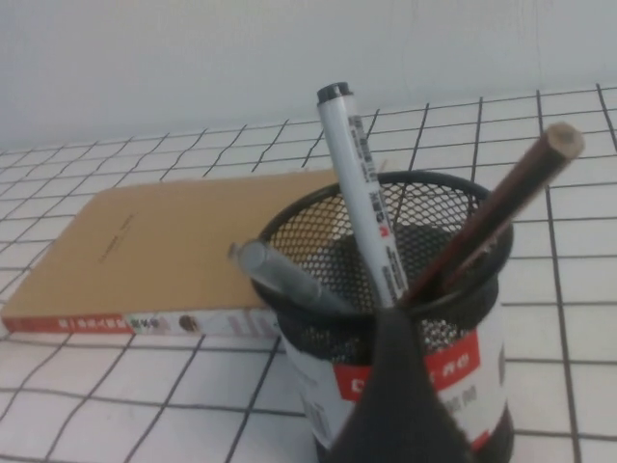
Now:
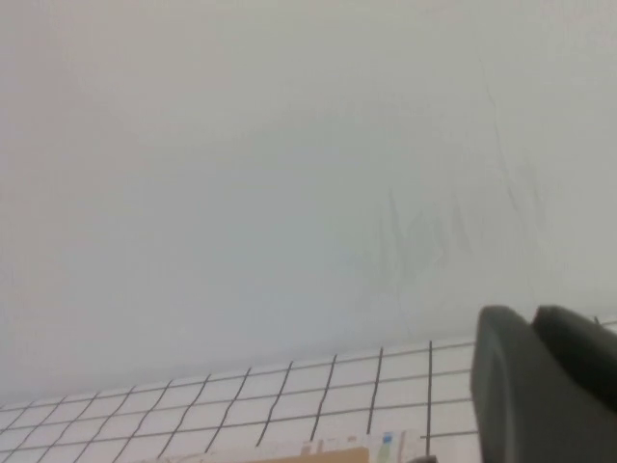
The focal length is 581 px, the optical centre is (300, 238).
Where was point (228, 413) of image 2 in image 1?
[222, 156]
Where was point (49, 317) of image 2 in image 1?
[47, 59]
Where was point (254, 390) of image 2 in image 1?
[249, 140]
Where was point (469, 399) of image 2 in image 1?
[455, 145]
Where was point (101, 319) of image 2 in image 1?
[99, 63]
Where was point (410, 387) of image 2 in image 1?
[399, 137]
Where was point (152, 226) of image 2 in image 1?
out of view
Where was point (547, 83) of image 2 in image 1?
out of view
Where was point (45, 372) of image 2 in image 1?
[46, 118]
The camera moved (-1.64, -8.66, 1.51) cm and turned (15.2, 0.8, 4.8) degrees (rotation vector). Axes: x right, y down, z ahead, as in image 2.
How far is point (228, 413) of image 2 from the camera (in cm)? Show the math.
Match in image 1: (222, 156)
Lens distortion: small
Corrected for the turn = (222, 156) rotated by (-15.2, -0.8, -4.8) degrees = (214, 318)
Disparity in y = 318 − 413 = -95 px
Pixels from centre = 318 − 238 = 80 px
Depth = (focal length × move down − pixels from centre × move ahead) / disparity = (581 × (-8.66) − 80 × 1.51) / (-95) = (-5031.46 − 120.8) / (-95) = -5152.26 / (-95) = 54.2 cm
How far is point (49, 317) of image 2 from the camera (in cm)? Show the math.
Match in image 1: (47, 59)
Lens distortion: small
Corrected for the turn = (47, 59) rotated by (-15.2, -0.8, -4.8) degrees = (40, 239)
Disparity in y = 239 − 317 = -78 px
Pixels from centre = 239 − 238 = 1 px
Depth = (focal length × move down − pixels from centre × move ahead) / disparity = (581 × (-8.66) − 1 × 1.51) / (-78) = (-5031.46 − 1.51) / (-78) = -5032.97 / (-78) = 64.5 cm
